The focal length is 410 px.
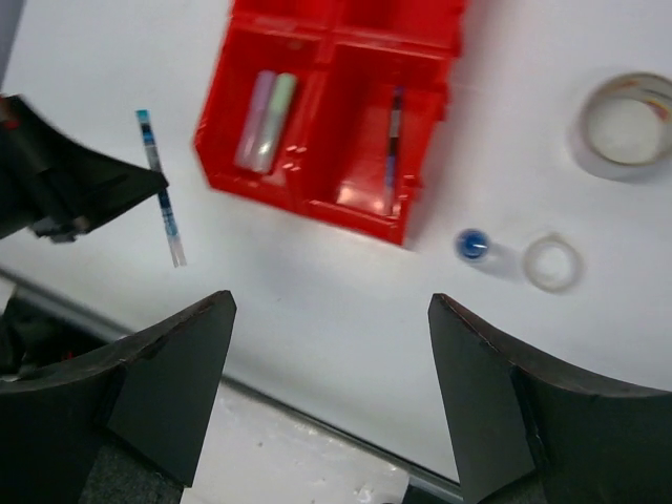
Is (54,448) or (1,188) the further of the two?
(1,188)

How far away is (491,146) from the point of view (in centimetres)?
42.5

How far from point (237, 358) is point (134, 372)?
1.434ft

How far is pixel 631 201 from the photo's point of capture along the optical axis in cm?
38.6

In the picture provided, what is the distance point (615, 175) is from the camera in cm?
37.9

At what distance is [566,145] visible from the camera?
15.95 inches

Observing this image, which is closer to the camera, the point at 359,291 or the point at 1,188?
the point at 1,188

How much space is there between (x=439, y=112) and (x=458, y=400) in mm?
322

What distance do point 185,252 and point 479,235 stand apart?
375mm

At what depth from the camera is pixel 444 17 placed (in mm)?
444

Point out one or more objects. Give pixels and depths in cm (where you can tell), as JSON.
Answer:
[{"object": "white ring", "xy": [551, 261]}, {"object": "tape roll", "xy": [628, 118], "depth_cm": 38.6}, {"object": "pink stick", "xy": [255, 134], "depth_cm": 48.7}, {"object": "clear bottle", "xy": [473, 246]}]

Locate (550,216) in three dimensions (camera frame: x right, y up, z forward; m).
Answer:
(0.204, 0.032, 0.406)

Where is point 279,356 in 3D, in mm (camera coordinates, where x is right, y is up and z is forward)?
(-77, -126, 481)

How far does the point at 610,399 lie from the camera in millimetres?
48

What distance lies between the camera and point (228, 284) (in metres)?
0.505

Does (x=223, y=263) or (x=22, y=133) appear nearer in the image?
(x=22, y=133)

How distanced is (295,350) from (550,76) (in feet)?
1.309

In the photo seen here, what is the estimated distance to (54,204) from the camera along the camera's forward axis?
27.9 centimetres
